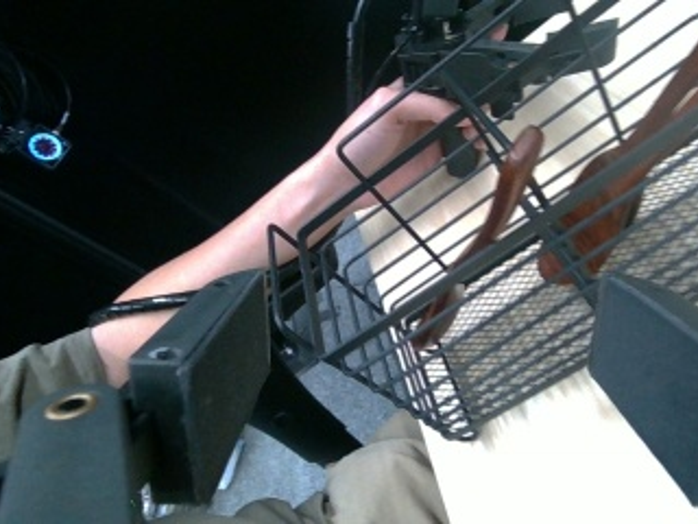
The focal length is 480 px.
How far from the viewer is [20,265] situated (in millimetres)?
1060

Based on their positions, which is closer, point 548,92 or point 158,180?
point 548,92

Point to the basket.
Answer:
(576,271)

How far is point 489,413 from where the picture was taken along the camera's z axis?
0.223 metres

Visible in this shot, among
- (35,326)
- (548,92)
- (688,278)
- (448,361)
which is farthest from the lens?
(35,326)

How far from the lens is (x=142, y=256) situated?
3.955 ft

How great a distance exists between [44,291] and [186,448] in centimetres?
122.3

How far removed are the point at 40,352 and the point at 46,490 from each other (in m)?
0.387

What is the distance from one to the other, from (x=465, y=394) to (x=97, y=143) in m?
1.129

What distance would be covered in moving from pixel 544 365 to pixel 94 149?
1164 millimetres

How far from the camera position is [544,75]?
0.845ft

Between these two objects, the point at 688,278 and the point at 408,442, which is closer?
the point at 688,278

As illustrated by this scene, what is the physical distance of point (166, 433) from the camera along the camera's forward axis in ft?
0.224

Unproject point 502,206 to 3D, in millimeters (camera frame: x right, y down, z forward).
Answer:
(44, -16, 133)

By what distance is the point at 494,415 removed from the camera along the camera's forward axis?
22.4cm

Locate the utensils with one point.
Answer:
(620, 186)

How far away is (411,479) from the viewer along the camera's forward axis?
1.178 ft

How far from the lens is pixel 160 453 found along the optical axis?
0.226 ft

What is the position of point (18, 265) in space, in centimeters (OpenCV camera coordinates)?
(-70.2, 0.7, 105.9)
